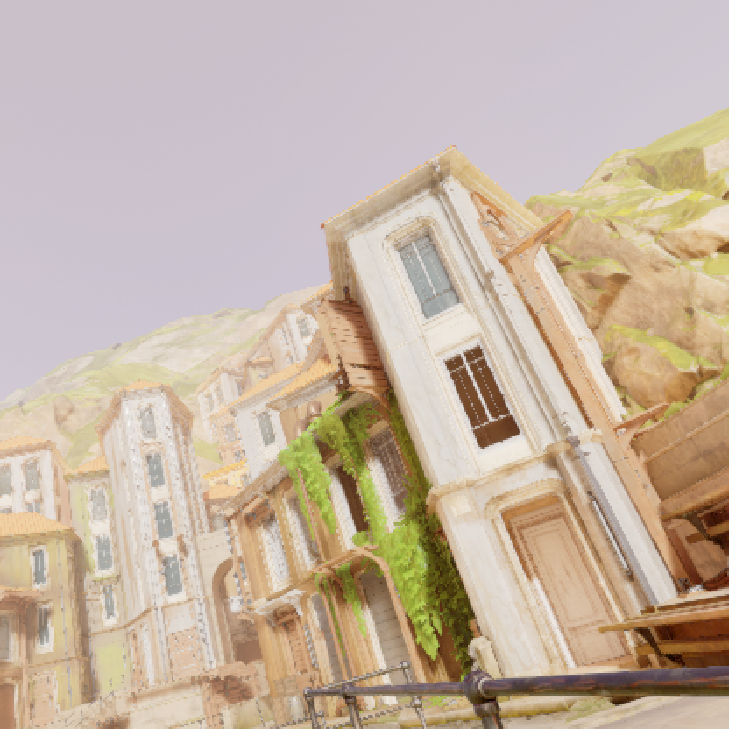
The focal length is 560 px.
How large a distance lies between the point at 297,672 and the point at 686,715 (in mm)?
18121

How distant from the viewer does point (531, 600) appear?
1224cm

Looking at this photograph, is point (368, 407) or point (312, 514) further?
point (312, 514)

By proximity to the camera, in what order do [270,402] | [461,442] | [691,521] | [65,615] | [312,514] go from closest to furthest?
[691,521] → [461,442] → [312,514] → [270,402] → [65,615]

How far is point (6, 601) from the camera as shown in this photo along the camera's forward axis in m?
30.9

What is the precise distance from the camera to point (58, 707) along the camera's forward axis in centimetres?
3015

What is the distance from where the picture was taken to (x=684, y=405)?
13.5 metres

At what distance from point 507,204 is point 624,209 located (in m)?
3.50

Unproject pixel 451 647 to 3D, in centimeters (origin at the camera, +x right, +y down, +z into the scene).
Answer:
(236, 790, 1535)

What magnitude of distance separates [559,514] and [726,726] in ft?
34.5

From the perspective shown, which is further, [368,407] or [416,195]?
[368,407]

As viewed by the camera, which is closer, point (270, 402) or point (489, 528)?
point (489, 528)

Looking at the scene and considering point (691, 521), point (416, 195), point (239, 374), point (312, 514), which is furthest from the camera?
point (239, 374)

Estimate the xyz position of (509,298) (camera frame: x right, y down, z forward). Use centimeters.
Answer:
(339, -151, 1442)

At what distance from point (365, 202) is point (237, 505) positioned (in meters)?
14.1

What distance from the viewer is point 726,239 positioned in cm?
1618

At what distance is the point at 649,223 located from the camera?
58.6 feet

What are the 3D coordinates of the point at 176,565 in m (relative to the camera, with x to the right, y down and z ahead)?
(-12.84, 13.69, 35.67)

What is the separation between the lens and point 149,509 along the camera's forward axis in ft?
120

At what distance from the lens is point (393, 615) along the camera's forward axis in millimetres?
16899

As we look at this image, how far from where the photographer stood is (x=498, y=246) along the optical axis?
1613 cm

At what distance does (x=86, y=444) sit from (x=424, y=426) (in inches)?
2151

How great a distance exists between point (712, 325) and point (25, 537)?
38504mm
